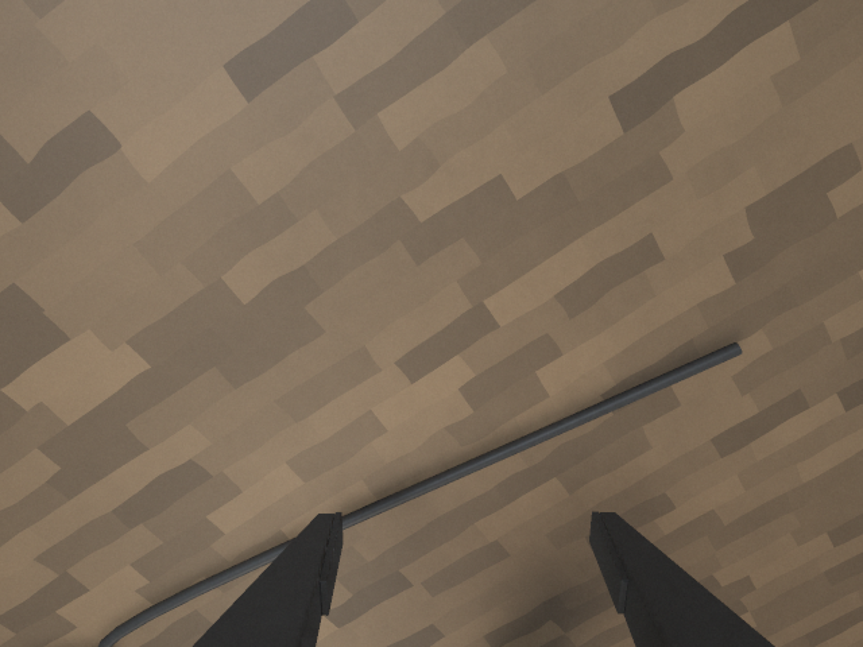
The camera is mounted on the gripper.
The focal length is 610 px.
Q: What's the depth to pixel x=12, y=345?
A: 16.3 cm.
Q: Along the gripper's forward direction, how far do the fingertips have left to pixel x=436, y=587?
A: 4.6 cm.
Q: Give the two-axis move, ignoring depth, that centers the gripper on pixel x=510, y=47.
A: Right: 1.0 cm, then up: 11.4 cm.
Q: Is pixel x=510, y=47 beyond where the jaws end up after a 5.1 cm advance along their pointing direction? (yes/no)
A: No.
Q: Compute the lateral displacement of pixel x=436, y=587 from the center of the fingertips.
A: Left: 0.7 cm.
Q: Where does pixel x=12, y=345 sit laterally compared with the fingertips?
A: Left: 12.1 cm.
